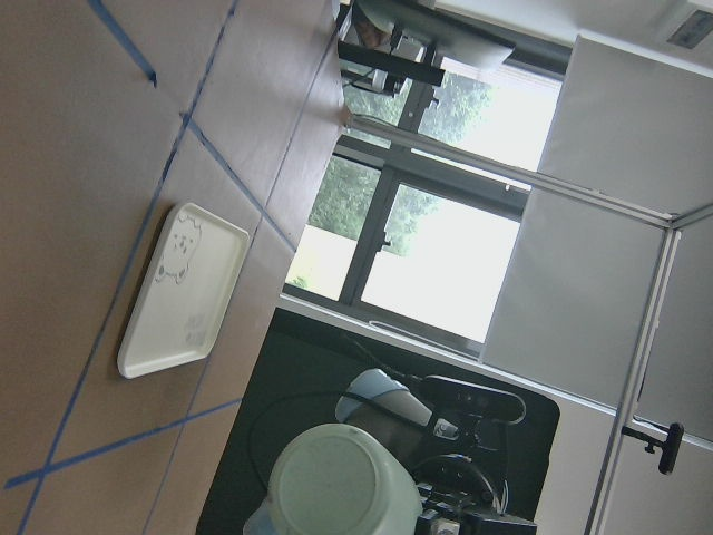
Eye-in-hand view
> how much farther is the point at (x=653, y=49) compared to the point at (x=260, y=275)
141.1 centimetres
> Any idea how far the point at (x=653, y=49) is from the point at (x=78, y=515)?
295.1 centimetres
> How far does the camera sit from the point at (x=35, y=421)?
49.0 centimetres
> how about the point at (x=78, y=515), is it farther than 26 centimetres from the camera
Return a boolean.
true
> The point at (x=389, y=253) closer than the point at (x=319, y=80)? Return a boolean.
false
